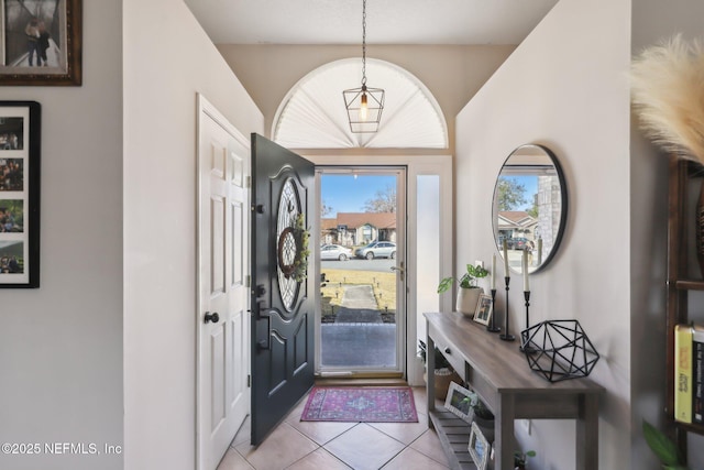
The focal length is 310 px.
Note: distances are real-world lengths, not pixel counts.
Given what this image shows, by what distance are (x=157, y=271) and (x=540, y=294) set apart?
5.95 feet

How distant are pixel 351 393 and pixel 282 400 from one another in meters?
0.67

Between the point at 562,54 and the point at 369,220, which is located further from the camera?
the point at 369,220

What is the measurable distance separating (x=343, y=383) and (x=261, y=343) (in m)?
1.17

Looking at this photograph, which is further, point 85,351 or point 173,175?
point 173,175

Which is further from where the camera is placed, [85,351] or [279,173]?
[279,173]

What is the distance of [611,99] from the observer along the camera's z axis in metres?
1.16

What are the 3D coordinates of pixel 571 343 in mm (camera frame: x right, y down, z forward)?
(896, 445, 1273)

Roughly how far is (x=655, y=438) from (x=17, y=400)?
7.04ft

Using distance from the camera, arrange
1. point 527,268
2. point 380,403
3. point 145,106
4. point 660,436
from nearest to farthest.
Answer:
point 660,436 < point 145,106 < point 527,268 < point 380,403

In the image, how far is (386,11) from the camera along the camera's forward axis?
7.75 ft

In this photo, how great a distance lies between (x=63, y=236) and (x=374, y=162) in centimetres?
225

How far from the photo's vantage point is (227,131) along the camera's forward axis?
6.64ft

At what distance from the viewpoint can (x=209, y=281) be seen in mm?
1798

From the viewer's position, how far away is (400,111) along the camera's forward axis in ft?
9.54

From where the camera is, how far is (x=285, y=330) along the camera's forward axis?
2.39m

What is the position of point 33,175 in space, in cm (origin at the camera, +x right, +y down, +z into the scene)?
(-110, -21, 108)

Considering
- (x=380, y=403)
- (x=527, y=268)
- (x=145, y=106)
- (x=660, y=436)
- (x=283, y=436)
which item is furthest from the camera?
(x=380, y=403)

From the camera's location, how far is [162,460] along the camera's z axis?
1.34 m

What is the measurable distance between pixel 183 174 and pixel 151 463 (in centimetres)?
125

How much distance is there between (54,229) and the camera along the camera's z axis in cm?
110

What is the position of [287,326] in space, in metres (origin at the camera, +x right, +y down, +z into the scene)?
(-0.50, 0.71, 2.42)

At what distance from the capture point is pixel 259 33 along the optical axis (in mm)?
2658
